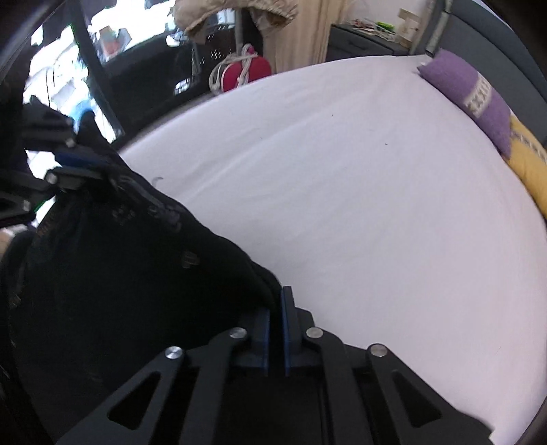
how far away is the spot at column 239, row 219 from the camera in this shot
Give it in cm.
around 17.6 cm
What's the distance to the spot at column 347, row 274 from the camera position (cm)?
around 16.3 cm
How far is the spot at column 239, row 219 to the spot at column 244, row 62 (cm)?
around 103.9 cm
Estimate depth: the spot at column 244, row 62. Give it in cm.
around 76.8 cm
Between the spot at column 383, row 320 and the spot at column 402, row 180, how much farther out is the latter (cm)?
around 6.0 cm
